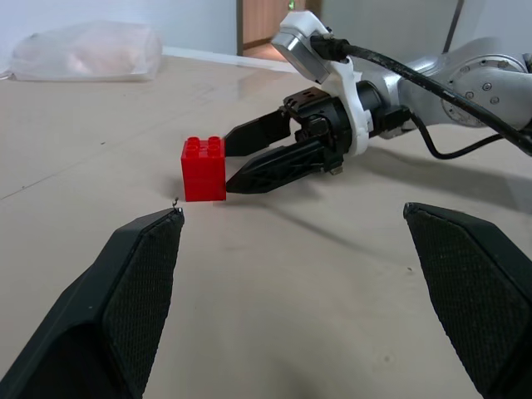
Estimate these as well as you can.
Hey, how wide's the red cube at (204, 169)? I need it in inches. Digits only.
1.3
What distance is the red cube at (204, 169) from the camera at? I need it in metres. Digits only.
0.240
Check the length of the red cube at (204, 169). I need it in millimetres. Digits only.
48
